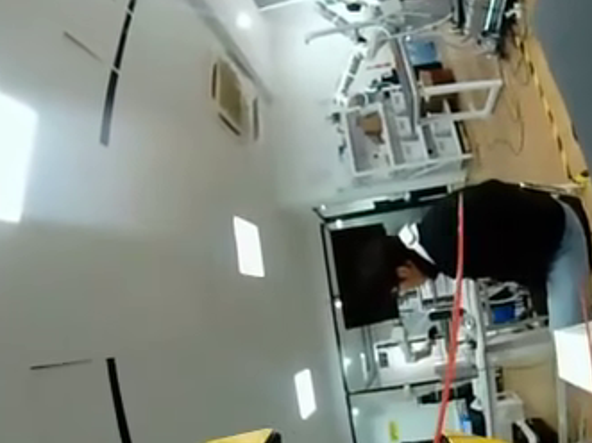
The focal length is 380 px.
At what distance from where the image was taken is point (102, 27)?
6.984ft

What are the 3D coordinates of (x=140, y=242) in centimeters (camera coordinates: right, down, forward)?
(-102.9, 10.7, 233.9)

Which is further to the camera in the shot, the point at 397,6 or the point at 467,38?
the point at 467,38

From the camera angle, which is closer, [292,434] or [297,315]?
[292,434]

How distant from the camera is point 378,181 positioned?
16.195 ft

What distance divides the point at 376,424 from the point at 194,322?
4.157 m

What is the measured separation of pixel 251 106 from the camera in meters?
4.741

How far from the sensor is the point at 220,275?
10.892 ft

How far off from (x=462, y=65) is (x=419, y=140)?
3.772 feet

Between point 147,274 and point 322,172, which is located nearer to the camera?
point 147,274

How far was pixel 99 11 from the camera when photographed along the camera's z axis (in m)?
2.079

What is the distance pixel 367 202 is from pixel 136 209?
414.6 cm

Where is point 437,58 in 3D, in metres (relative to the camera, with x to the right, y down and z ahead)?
(1.904, -2.413, 4.787)

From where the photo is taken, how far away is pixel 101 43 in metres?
2.116

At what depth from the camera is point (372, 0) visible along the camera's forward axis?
252.9 cm

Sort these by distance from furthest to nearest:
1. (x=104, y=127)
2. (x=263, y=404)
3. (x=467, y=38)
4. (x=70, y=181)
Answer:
(x=263, y=404), (x=467, y=38), (x=104, y=127), (x=70, y=181)

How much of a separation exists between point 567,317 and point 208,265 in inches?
105.98

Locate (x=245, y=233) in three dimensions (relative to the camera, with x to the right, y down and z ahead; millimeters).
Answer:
(-537, 117, 4024)

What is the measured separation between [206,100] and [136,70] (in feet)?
3.691

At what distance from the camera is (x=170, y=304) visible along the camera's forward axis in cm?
250.9

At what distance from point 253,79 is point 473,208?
4.429 m

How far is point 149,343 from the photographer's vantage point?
2.173 m

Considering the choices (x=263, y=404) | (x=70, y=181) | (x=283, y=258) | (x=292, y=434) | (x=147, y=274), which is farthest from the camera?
(x=283, y=258)
